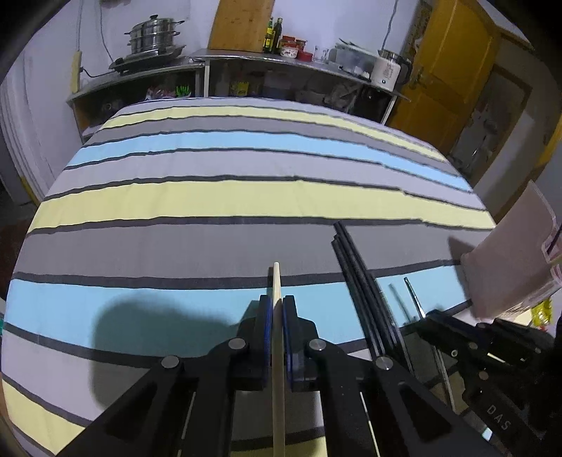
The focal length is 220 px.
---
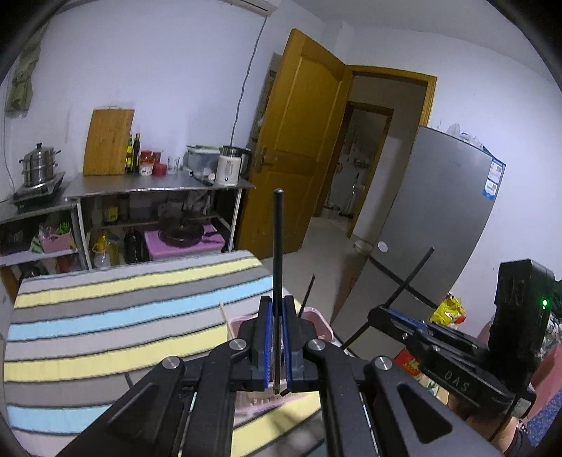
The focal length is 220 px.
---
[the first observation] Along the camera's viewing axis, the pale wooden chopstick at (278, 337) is 112 millimetres out.
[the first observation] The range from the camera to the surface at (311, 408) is 99 millimetres.
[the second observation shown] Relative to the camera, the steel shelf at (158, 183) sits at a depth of 1052 millimetres.
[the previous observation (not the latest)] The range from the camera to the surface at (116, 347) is 94 millimetres.
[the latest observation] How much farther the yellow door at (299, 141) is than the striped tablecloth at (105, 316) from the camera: 1205 millimetres.
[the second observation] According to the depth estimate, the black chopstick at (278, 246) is 97 millimetres from the camera.
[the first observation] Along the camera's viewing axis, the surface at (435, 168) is 333 millimetres out.
